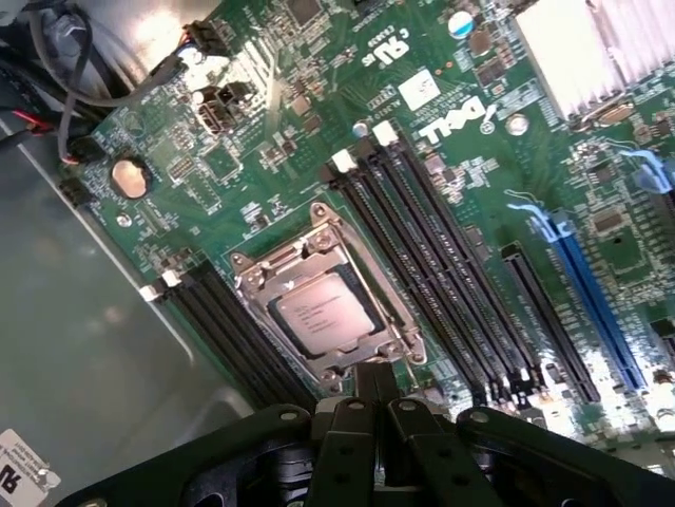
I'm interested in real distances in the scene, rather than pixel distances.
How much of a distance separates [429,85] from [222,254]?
13.4 centimetres

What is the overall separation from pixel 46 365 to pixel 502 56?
0.231 metres

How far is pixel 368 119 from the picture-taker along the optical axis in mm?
178

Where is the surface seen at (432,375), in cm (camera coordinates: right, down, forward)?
(5.2, 6.3, 22.4)

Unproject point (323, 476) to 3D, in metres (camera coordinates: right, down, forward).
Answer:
(-0.003, 0.040, 0.076)

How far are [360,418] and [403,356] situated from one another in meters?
0.122

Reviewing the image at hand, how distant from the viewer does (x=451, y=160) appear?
0.579 feet

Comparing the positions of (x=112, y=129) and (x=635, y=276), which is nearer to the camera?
(x=635, y=276)

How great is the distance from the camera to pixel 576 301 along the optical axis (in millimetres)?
189

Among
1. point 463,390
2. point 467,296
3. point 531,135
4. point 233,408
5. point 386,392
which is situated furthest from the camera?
point 233,408

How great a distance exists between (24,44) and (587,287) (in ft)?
0.944

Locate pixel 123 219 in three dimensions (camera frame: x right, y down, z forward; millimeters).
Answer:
(-118, -22, 228)

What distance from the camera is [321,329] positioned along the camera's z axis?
8.63 inches

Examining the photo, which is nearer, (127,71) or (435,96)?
(435,96)

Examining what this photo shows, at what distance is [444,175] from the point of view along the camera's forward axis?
0.180m

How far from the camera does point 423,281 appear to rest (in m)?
0.198

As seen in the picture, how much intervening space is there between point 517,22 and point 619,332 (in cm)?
13.5

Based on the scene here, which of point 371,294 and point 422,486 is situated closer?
point 422,486

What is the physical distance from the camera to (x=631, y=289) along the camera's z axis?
0.595ft

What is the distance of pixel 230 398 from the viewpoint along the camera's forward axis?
265 mm

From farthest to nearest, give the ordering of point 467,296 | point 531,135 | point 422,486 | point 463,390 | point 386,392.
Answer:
point 463,390, point 467,296, point 531,135, point 386,392, point 422,486

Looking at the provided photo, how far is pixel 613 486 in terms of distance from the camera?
7.4 centimetres
